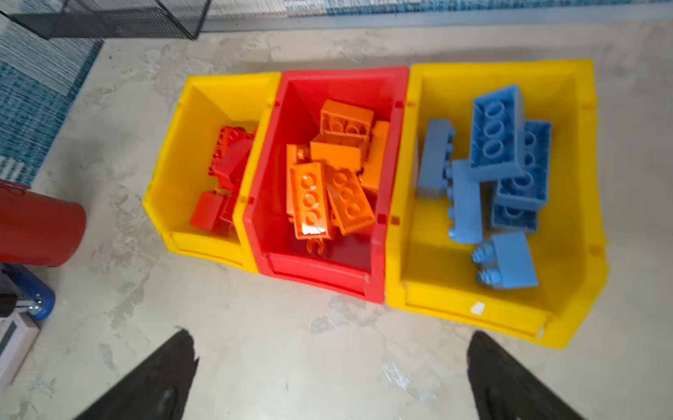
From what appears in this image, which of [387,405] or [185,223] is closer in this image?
[387,405]

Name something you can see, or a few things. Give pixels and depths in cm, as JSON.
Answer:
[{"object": "red bin", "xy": [326, 280], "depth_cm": 25.1}]

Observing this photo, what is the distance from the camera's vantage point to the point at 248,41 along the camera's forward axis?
0.408 metres

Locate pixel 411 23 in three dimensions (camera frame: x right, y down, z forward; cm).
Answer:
(9.5, -22.3, 34.9)

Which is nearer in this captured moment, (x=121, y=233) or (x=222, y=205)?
(x=222, y=205)

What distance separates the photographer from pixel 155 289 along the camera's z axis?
345 mm

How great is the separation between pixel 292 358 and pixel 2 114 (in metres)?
0.645

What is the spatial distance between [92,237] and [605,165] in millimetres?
610

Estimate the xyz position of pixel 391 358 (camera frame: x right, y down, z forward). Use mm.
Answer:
(49, 122, 253)

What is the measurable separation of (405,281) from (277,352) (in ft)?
0.504

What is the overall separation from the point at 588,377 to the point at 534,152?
0.159 metres

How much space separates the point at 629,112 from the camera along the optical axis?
0.245 m

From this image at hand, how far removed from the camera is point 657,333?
0.687 ft

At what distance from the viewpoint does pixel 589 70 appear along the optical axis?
0.186 meters

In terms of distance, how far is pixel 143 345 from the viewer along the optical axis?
329 mm

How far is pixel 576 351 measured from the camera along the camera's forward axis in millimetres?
219

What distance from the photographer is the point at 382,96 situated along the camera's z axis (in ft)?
0.835

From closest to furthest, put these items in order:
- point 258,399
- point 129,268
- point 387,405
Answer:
point 387,405, point 258,399, point 129,268
